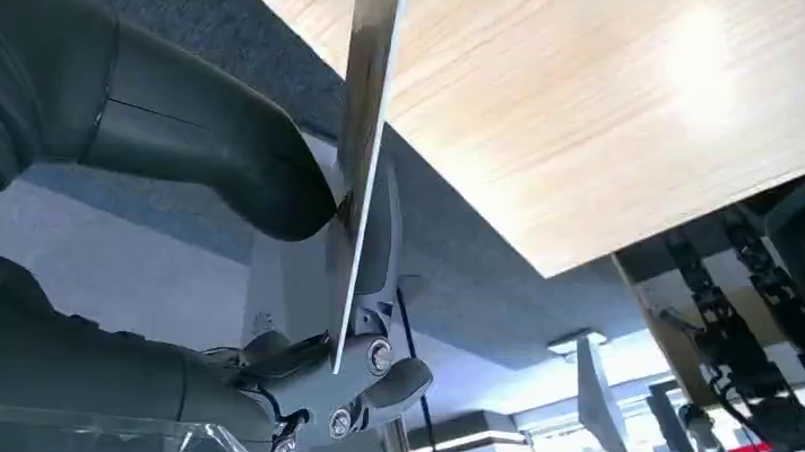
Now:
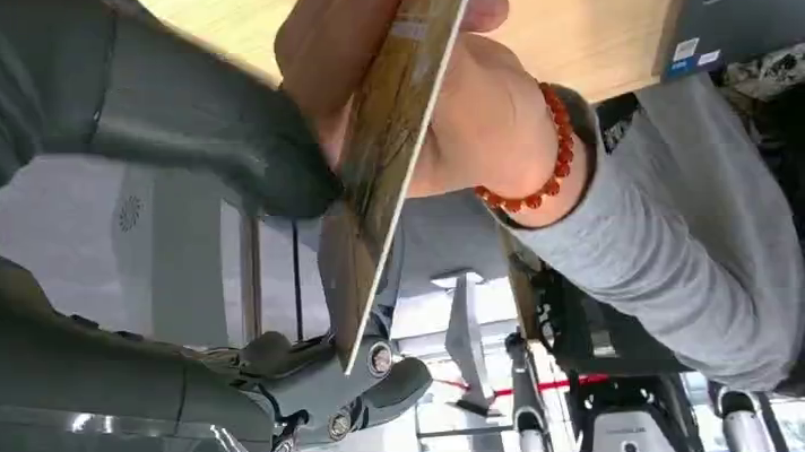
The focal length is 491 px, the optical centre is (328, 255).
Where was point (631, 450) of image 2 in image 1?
out of view
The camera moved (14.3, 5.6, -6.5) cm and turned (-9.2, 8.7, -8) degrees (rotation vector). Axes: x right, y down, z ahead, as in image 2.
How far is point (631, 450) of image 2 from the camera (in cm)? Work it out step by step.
In image 1: out of view, so can't triangulate
Depth ≈ 143.3 cm
